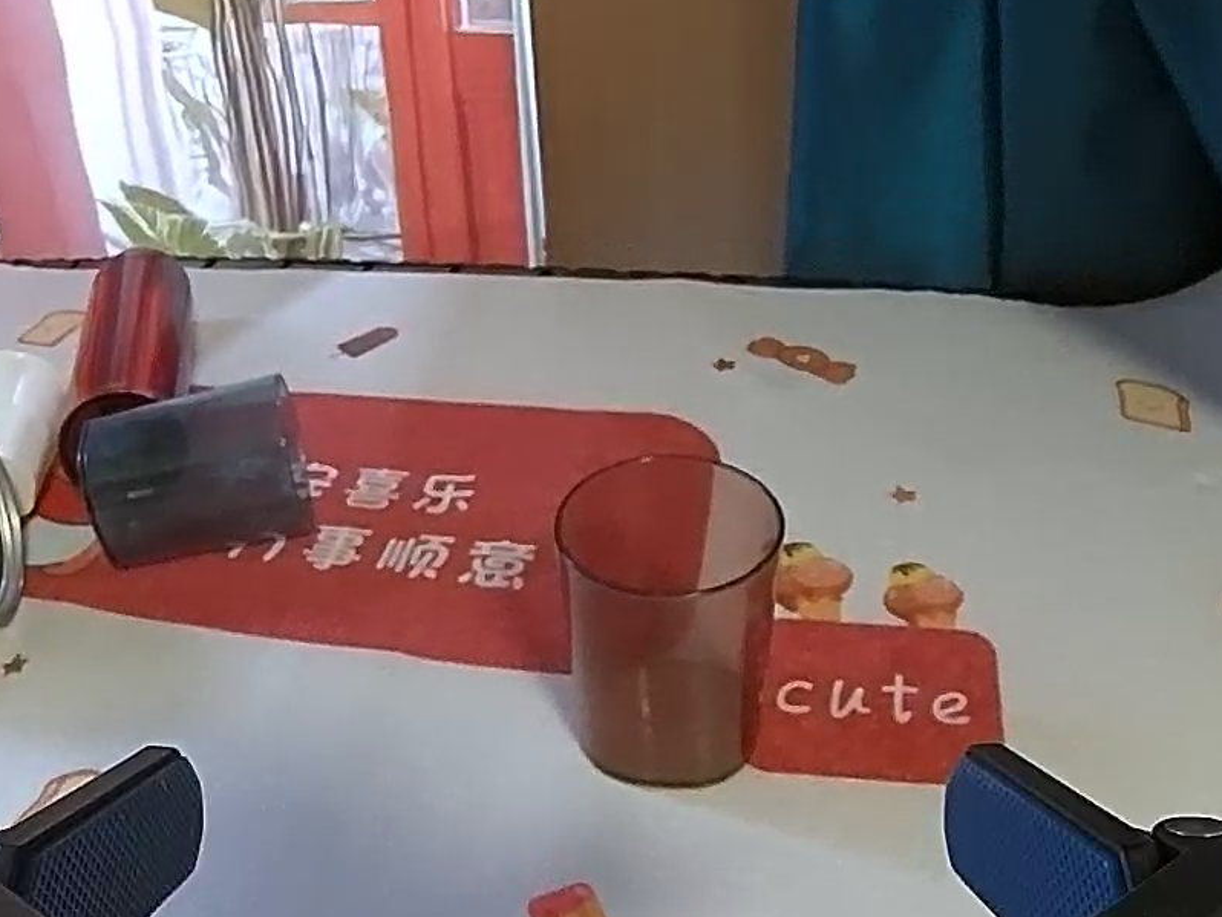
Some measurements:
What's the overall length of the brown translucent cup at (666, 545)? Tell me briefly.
around 10.8 centimeters

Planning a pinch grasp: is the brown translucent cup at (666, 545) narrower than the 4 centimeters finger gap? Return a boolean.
false

